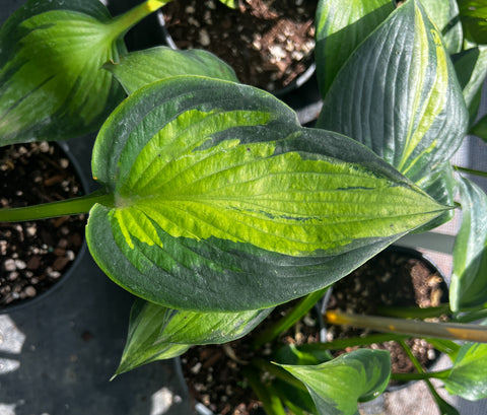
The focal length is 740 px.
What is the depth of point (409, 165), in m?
0.389
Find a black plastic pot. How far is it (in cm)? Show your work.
Pixel: (401, 254)
Endpoints: (387, 390), (418, 251)
Size in pixels = √((418 − 387)² + (390 − 251)²) = 142 px
True size ≈ 10.0 cm
Distance = focal length × true size ÷ size in pixels = 740 × 10.0 ÷ 142 = 52.1 cm
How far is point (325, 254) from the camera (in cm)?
32.3
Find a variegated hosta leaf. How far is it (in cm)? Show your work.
Pixel: (236, 198)
Endpoints: (93, 174), (443, 210)
Size in pixels = √((443 − 93)² + (210 − 174)²) = 352 px
True size ≈ 15.6 cm
Distance = focal length × true size ÷ size in pixels = 740 × 15.6 ÷ 352 = 32.8 cm
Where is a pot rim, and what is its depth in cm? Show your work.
Pixel: (278, 91)
Endpoints: (160, 26), (304, 83)
Size in pixels = √((304 − 160)² + (83 − 26)²) = 155 px
True size ≈ 10.5 cm
Distance = focal length × true size ÷ size in pixels = 740 × 10.5 ÷ 155 = 50.1 cm
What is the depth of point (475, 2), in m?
0.447
